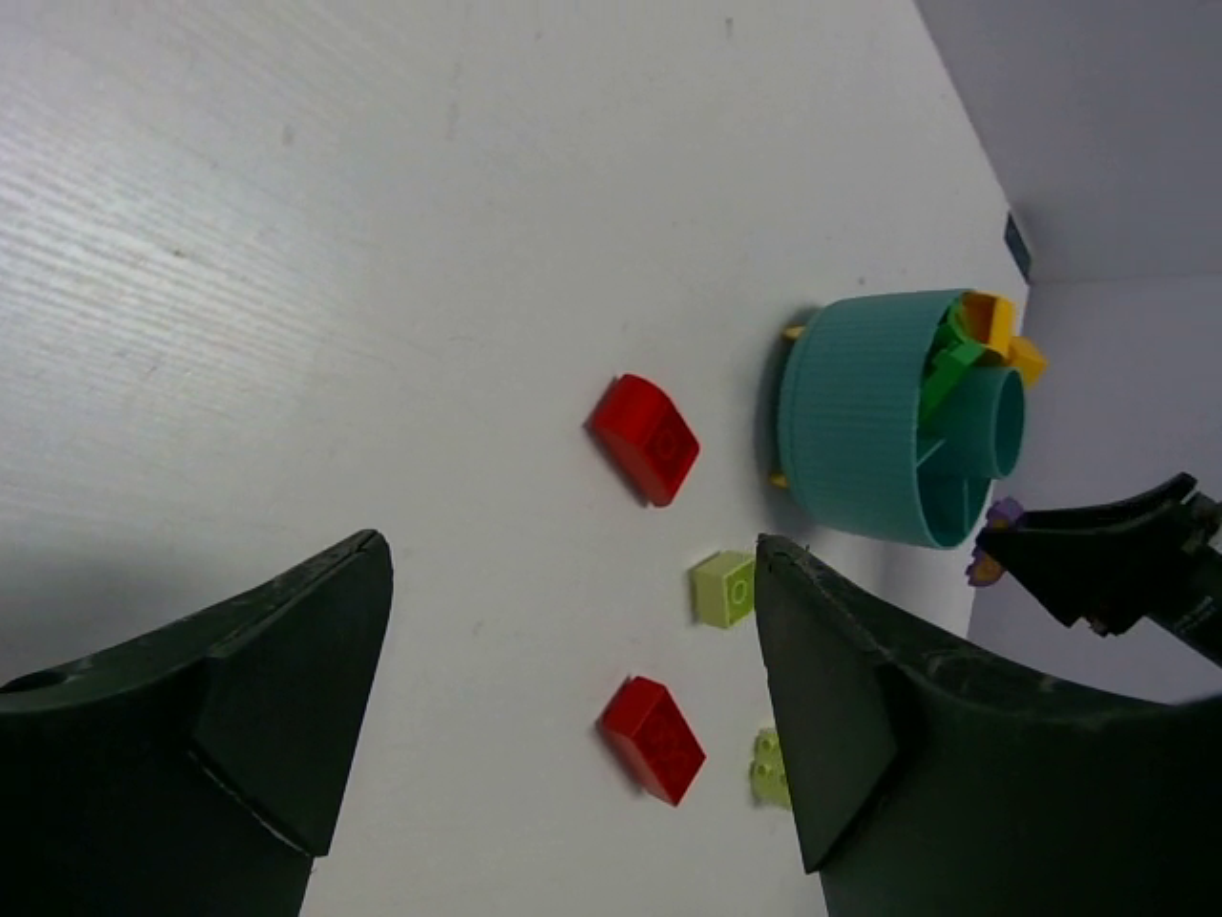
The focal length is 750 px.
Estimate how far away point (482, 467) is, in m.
0.300
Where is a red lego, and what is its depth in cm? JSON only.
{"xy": [642, 725], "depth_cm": 35.8}
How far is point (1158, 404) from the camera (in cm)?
77.3
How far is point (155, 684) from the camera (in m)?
0.073
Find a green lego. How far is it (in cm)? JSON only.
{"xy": [722, 581], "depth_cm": 39.4}
